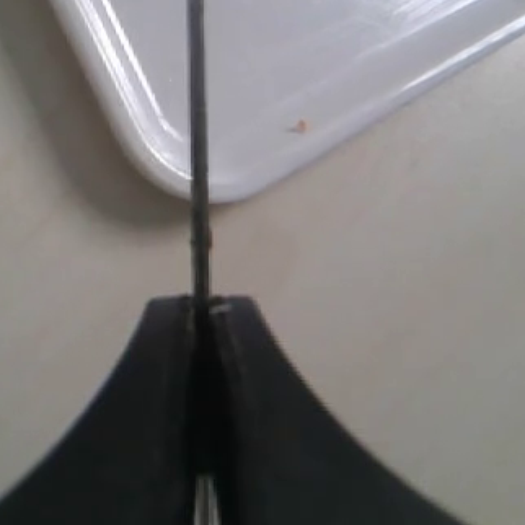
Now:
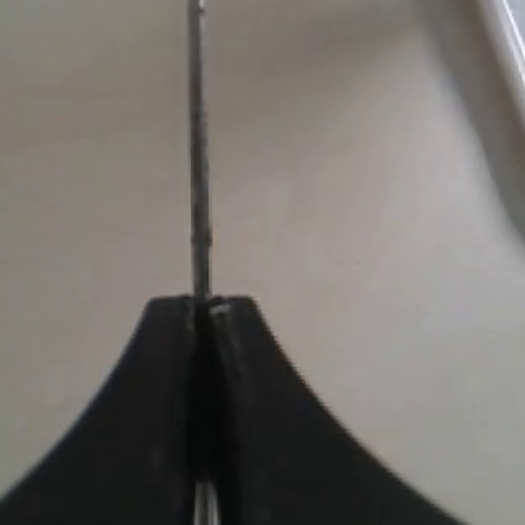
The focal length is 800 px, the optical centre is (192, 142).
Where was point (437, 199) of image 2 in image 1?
out of view
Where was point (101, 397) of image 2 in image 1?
on the gripper
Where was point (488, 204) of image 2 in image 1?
[34, 164]
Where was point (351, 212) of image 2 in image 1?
out of view
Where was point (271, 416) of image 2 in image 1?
on the gripper
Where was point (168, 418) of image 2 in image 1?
on the gripper
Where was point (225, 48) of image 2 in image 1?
out of view
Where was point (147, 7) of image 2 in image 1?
out of view
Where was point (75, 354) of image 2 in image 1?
out of view
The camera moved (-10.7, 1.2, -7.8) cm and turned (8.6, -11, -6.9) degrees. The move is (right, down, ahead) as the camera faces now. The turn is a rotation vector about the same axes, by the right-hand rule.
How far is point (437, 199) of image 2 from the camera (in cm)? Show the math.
In image 1: out of view, so can't triangulate
Depth ≈ 27.9 cm
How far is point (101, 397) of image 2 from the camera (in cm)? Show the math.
In image 1: it moves with the camera, so can't triangulate
Depth ≈ 8.8 cm
